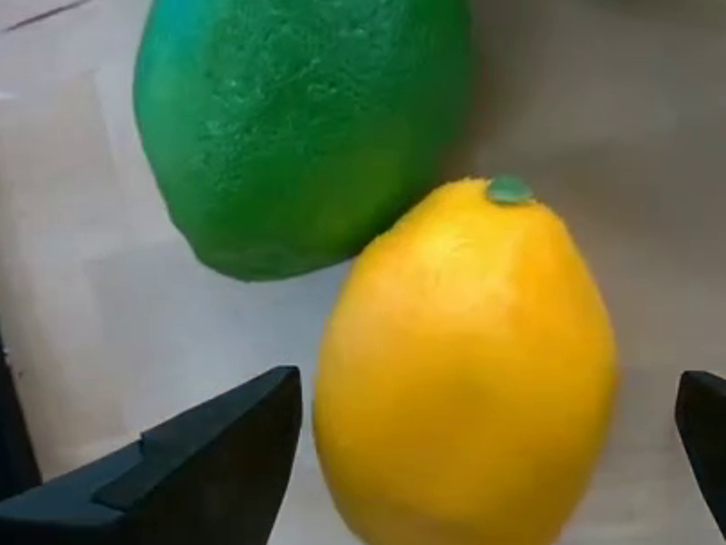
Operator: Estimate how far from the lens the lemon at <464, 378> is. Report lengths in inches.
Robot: The depth is 3 inches.
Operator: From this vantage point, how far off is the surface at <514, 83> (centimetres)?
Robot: Looks like 11 centimetres.
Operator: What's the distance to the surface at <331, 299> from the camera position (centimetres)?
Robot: Close to 13 centimetres.
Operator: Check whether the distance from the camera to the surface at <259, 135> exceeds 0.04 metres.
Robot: Yes.
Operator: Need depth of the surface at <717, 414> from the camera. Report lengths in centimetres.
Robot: Roughly 9 centimetres from the viewpoint.
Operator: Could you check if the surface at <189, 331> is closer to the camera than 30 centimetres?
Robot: Yes.
